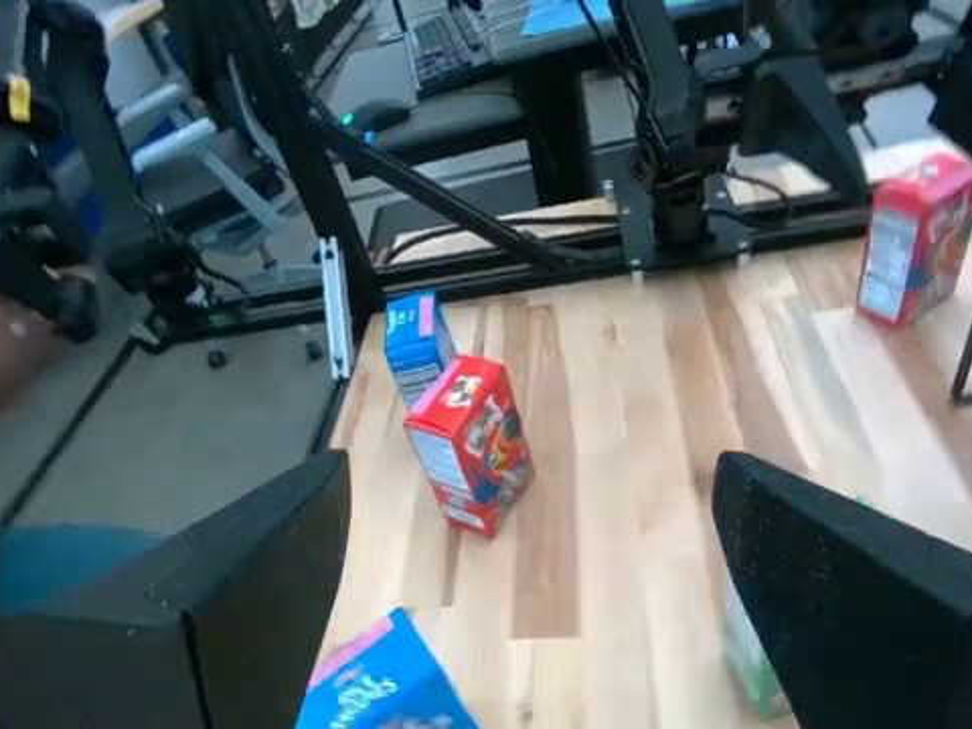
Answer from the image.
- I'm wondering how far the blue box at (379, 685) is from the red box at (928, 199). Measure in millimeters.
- 505 mm
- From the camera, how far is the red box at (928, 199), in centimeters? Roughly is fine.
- 49 cm
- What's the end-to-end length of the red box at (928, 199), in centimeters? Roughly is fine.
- 14 cm
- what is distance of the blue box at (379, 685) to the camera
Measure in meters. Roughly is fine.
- 0.31 m
